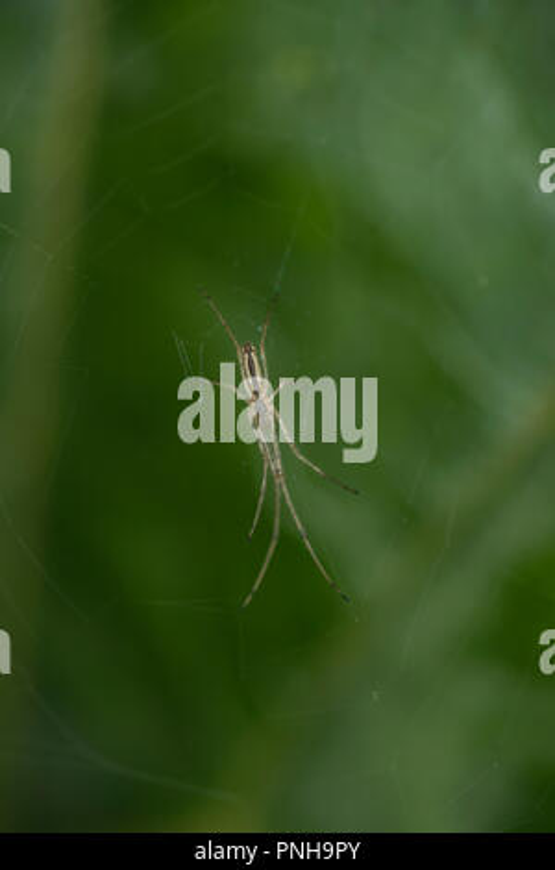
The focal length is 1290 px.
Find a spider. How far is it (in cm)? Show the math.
Position in the image: (271, 447)
Edges: (204, 291), (348, 602)
Size in pixels = √((348 − 204)² + (602 − 291)²) = 343 px
True size ≈ 3.2 cm
Depth = focal length × true size / size in pixels = 1290 × 3.2 / 343 = 12.0 cm
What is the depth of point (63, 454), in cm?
11.6
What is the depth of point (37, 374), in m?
0.117
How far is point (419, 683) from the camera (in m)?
0.122
